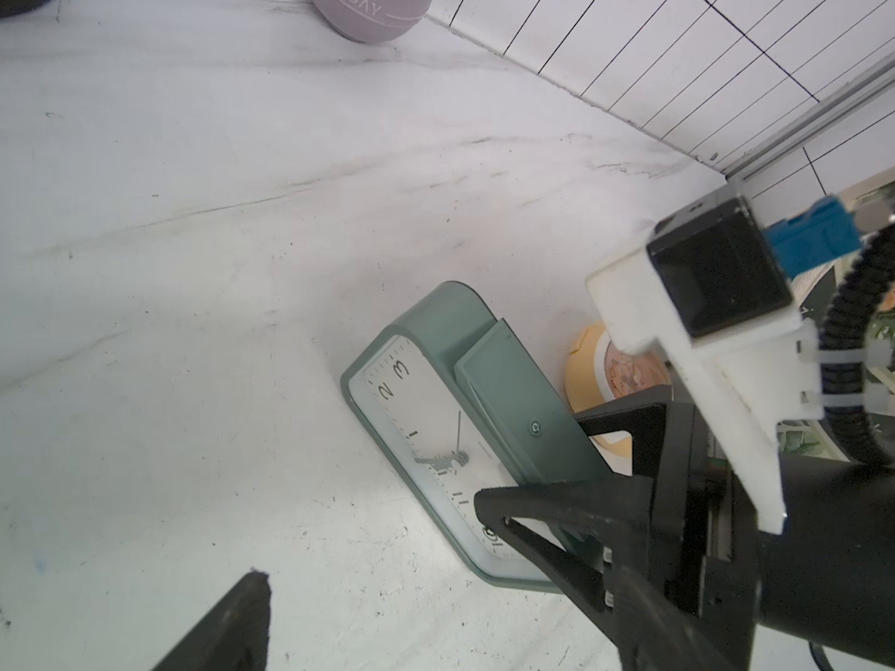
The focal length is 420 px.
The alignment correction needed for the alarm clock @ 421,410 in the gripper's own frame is 0.5 cm left and 3.4 cm down.
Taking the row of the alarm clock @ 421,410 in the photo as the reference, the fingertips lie below it.
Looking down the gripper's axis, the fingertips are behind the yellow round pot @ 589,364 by 22.1 cm.
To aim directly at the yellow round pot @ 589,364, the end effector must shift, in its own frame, down.
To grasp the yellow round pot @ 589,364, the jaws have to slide right.
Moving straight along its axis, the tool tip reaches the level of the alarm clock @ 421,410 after 11.6 cm.
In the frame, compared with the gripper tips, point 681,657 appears lower.
